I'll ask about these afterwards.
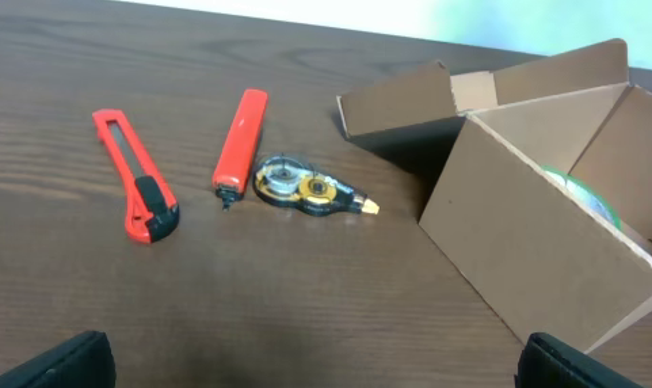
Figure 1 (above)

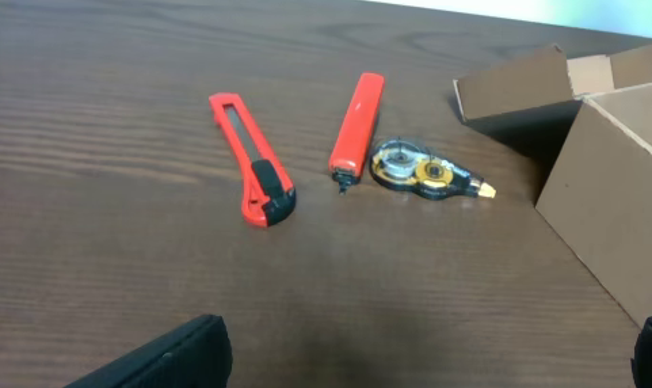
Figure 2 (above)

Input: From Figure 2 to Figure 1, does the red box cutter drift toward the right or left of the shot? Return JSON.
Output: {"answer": "left"}
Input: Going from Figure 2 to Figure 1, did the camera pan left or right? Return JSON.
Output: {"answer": "right"}
